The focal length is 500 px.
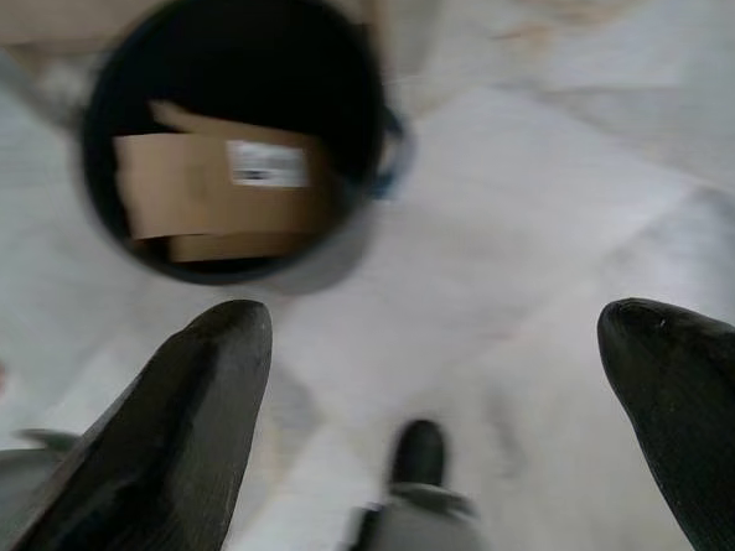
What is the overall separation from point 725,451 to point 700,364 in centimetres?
1.2

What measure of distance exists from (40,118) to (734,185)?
3.423 ft

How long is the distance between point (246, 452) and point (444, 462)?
0.59 meters

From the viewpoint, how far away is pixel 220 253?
0.53 m

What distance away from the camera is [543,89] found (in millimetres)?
708

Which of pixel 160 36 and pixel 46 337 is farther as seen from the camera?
pixel 46 337

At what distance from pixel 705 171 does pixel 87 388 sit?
0.92 meters

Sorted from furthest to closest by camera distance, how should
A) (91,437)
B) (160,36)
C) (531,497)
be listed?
(531,497)
(160,36)
(91,437)

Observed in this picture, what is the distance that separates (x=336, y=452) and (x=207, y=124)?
1.410ft

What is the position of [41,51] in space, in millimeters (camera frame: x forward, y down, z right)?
(813, -370, -538)

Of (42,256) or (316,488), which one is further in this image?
(42,256)

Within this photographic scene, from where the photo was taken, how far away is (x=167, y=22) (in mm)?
485

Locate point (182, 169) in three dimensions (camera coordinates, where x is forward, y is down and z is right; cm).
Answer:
(51.0, -11.0, -19.1)

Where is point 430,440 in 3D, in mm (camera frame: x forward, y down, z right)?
(619, 203, 77)

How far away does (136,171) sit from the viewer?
480 millimetres

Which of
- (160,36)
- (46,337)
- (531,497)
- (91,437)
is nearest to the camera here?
(91,437)

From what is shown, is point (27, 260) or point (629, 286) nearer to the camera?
point (629, 286)

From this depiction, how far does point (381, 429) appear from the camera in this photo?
64.6 centimetres

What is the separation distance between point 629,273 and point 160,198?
0.57m

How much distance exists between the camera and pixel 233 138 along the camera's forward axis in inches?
21.81

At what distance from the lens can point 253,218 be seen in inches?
22.08

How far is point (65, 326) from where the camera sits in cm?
76.9

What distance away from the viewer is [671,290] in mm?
636
